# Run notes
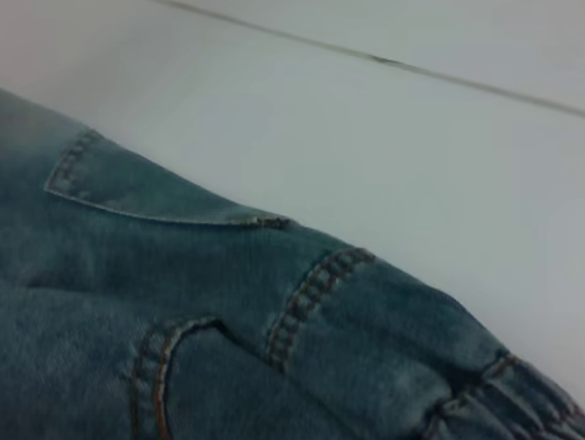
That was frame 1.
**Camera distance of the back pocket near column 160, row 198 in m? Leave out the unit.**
0.326

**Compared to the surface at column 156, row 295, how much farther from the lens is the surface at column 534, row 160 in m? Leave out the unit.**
0.065

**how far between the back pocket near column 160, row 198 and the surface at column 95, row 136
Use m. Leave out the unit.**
0.059

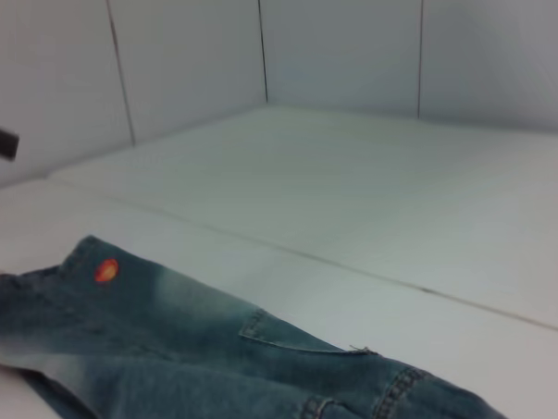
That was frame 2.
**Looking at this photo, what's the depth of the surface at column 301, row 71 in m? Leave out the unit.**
1.170

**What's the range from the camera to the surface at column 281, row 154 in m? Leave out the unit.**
0.934

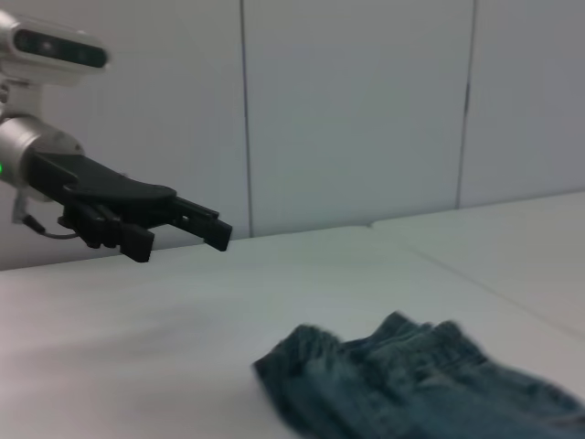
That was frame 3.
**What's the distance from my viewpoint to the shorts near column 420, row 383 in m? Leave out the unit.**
0.450

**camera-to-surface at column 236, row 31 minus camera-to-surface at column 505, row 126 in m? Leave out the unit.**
-0.200

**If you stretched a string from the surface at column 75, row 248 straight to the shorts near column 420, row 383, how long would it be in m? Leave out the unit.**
0.519

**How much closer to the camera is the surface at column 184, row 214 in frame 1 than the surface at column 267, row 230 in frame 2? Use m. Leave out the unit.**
0.342

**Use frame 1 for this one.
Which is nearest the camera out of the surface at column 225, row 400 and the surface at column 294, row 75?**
surface at column 225, row 400

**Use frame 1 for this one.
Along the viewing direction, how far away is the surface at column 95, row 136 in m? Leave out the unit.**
0.362

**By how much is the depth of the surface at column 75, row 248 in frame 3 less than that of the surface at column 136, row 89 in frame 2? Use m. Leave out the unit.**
0.259

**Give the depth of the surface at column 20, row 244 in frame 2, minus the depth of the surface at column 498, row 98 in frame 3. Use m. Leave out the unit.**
-0.237

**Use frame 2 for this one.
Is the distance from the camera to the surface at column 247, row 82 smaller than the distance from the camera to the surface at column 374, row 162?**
No.

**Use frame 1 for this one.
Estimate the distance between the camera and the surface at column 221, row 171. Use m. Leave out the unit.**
0.367

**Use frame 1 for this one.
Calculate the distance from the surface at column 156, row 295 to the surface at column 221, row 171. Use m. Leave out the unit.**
0.094

